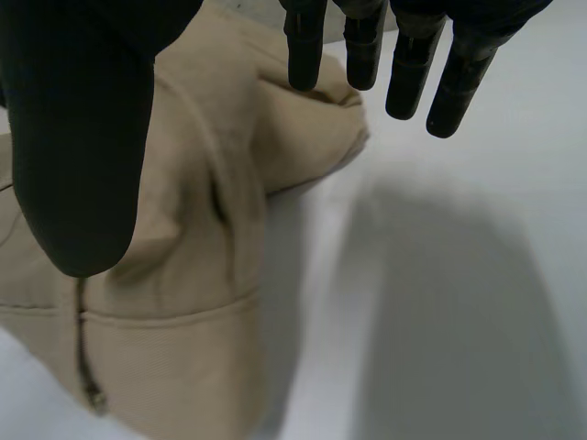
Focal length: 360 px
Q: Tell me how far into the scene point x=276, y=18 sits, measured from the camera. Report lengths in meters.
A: Along the camera's viewing axis, point x=276, y=18 is 0.698 m out.
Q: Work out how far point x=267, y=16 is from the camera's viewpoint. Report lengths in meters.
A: From where the picture was taken, point x=267, y=16 is about 0.700 m away.
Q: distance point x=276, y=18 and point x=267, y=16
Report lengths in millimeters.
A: In the real scene, point x=276, y=18 and point x=267, y=16 are separated by 19 mm, point to point.
